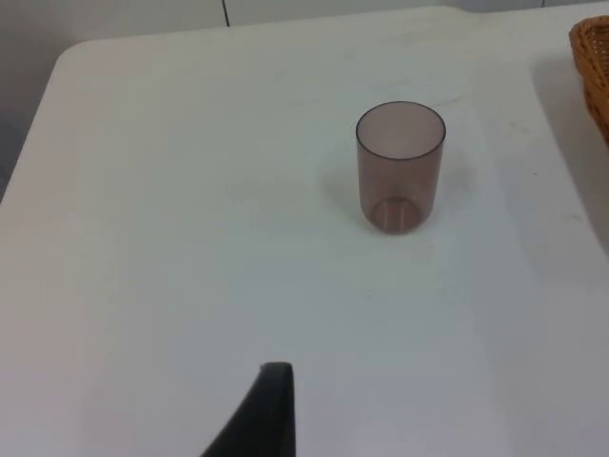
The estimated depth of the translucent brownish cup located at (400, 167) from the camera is 43.5 centimeters.
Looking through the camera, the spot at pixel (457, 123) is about 59.0 centimeters away.
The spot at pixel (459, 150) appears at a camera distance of 56.4 centimeters.
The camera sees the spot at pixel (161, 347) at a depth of 44.6 centimeters.
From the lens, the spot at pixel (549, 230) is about 49.3 centimeters away.
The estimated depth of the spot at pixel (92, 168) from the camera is 58.5 centimeters.
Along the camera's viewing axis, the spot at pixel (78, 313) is 47.2 centimeters out.
